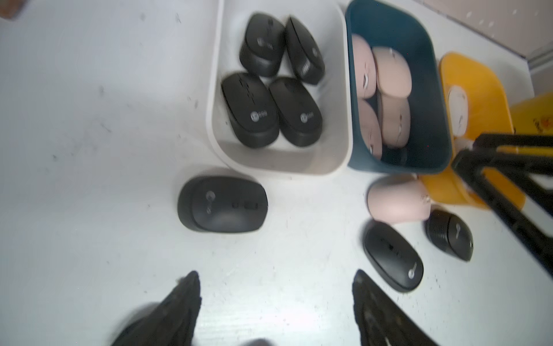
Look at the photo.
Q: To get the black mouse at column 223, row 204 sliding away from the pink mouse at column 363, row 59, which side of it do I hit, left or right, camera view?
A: right
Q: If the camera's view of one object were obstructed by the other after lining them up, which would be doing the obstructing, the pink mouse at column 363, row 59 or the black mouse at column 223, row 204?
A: the black mouse
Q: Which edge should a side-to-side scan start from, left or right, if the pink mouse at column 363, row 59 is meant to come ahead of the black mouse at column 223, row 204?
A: right
